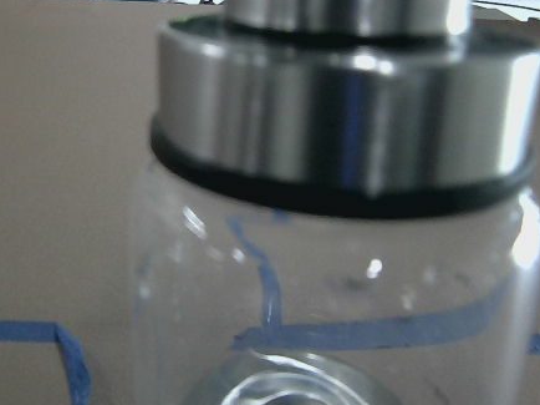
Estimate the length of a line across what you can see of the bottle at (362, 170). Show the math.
Actual size ≈ 23.7 cm
Opposite edges: (144, 170), (530, 170)
Apparent size = 530 - 144 = 386 px
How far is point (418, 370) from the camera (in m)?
0.228
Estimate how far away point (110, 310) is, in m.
0.247
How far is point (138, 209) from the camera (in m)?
0.304
